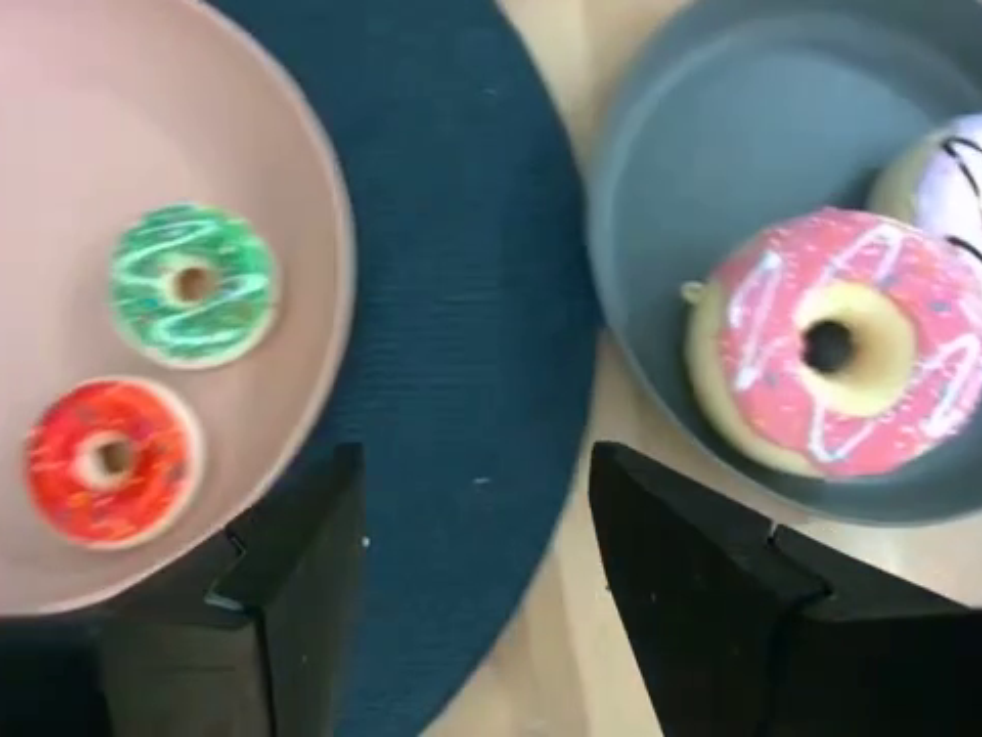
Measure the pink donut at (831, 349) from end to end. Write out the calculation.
Real size: about 8.0 cm
Opposite edges: (806, 216), (872, 474)
Apparent size = sqrt((872 - 806)^2 + (474 - 216)^2) = 266 px
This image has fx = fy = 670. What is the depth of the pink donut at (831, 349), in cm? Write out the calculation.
Distance from the camera = focal length * real size / apparent size = 670 * 8.0 / 266 = 20.2 cm
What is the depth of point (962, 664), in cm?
4.2
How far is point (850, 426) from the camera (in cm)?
19.7
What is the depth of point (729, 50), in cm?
24.4
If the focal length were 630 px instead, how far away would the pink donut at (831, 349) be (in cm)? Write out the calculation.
Distance from the camera = focal length * real size / apparent size = 630 * 8.0 / 266 = 18.9 cm
